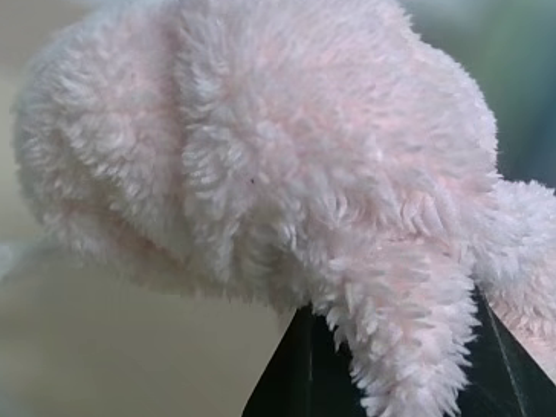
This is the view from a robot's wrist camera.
<question>Measure pixel [445, 324] to pixel [535, 191], straight line. Report lengths in mm. Digits only.</question>
<answer>52</answer>
<question>How much distance separates the camera from pixel [475, 165]? Report lengths in mm. Digits only.</question>
<answer>92</answer>
<question>What's the z-distance of pixel [549, 368] from the camera? Report lengths in mm. Digits only.</question>
<answer>101</answer>
<question>Pixel [535, 191] vs pixel [240, 132]: is the first one farther from the camera?</question>
<answer>Yes.</answer>
<question>Say the depth of pixel [307, 326]. Report lengths in mm. Digits only.</question>
<answer>71</answer>
<question>Would pixel [445, 324] be more than 30mm from the camera in this shot?</question>
<answer>Yes.</answer>
<question>Depth estimate for pixel [323, 64], please. Report lengths in mm. Digits only.</question>
<answer>86</answer>
